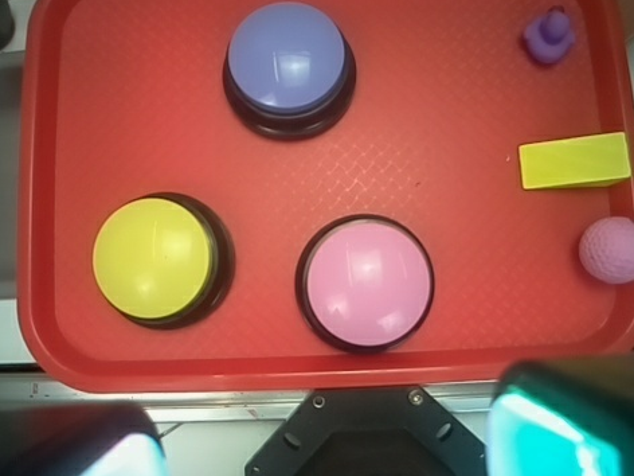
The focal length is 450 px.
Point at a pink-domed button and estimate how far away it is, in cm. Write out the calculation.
Location: (366, 281)
Opposite edges: (296, 285), (433, 285)
Span in the image = 433 - 296 = 137 px
True span: about 8.3 cm
Depth = focal length * true span / span in the image = 450 * 8.3 / 137 = 27.3 cm
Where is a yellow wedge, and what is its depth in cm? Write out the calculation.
Location: (575, 160)
Opposite edges: (520, 170), (629, 157)
Span in the image = sqrt((629 - 520)^2 + (170 - 157)^2) = 110 px
True span: about 6.9 cm
Depth = focal length * true span / span in the image = 450 * 6.9 / 110 = 28.2 cm
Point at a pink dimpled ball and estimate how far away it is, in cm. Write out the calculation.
Location: (613, 250)
Opposite edges: (615, 217), (615, 284)
Span in the image = 284 - 217 = 67 px
True span: about 4.3 cm
Depth = focal length * true span / span in the image = 450 * 4.3 / 67 = 28.9 cm
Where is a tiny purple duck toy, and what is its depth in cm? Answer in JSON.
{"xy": [550, 36], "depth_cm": 28.8}
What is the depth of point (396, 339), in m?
0.27
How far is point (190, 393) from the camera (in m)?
0.29
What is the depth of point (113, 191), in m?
0.29
